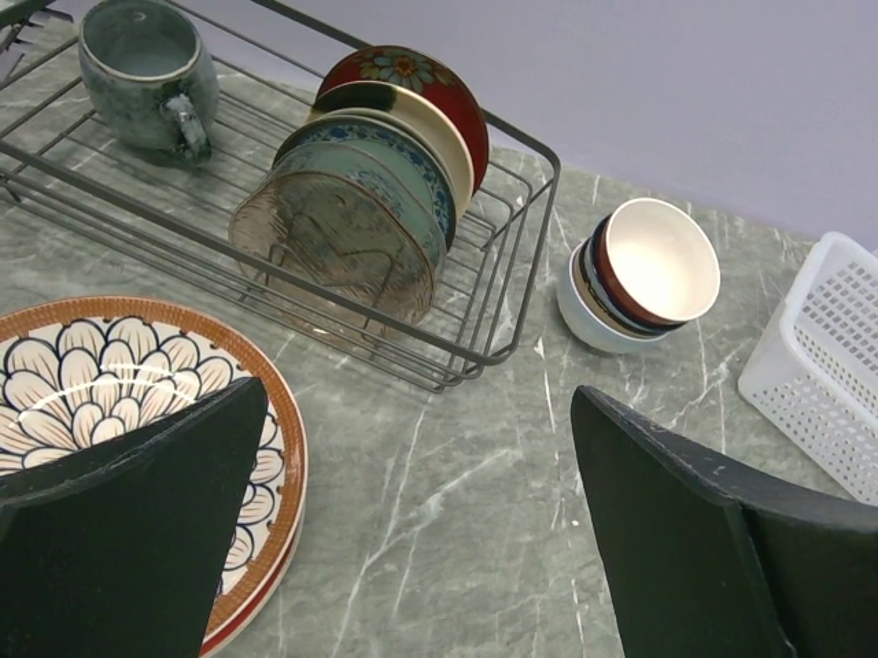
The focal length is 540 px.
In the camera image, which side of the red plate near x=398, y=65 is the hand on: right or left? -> Right.
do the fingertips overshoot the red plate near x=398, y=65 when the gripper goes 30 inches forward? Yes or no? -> Yes.
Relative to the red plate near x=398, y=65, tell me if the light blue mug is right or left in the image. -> Left.
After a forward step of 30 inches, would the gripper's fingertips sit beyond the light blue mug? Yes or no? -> Yes.
